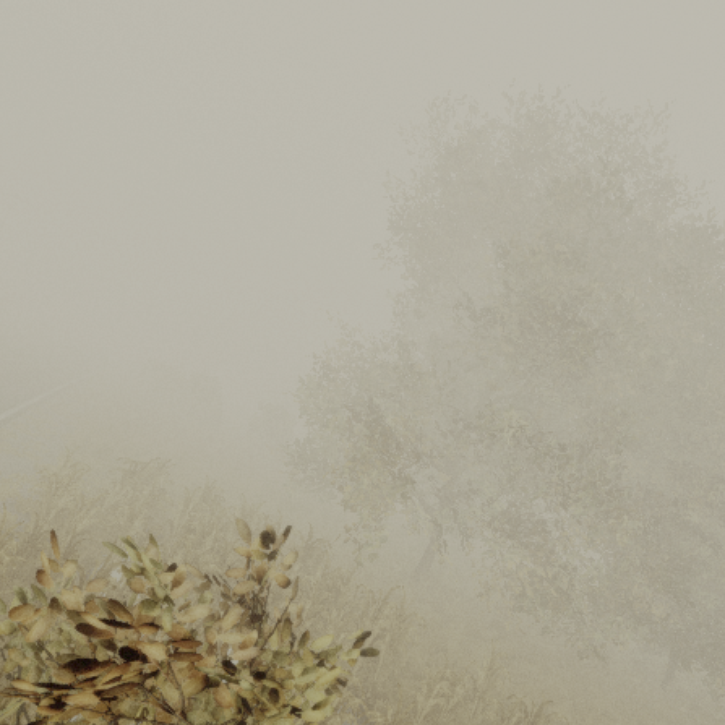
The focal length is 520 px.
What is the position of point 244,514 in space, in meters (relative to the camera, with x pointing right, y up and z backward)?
(-2.97, -3.99, -13.59)

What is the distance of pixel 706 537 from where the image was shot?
1330 centimetres

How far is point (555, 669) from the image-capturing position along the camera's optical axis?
1429 centimetres

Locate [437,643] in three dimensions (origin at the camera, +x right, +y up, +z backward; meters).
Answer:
(1.95, -7.21, -12.68)

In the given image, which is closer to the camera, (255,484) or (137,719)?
(137,719)

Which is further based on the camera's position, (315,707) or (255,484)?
(255,484)

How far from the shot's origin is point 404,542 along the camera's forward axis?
24426 mm

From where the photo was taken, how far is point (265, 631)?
3.97m

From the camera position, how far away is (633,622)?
14.2 meters

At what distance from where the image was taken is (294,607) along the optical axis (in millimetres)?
3977

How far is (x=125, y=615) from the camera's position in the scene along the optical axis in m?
2.24

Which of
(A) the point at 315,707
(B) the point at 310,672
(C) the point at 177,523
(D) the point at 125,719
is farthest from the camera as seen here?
(C) the point at 177,523

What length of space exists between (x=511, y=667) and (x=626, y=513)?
202 inches

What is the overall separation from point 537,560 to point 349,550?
23.8ft

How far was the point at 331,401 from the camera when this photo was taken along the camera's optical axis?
18874mm

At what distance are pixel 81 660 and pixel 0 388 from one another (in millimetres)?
24746

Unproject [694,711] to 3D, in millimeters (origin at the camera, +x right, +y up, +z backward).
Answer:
(10457, -10985, -14517)

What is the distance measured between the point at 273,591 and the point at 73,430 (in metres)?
15.6

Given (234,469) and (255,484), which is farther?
(234,469)

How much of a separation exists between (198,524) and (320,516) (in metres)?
12.9

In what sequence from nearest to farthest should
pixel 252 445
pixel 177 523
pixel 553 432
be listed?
pixel 177 523
pixel 553 432
pixel 252 445

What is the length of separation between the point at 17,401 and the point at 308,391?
476 inches
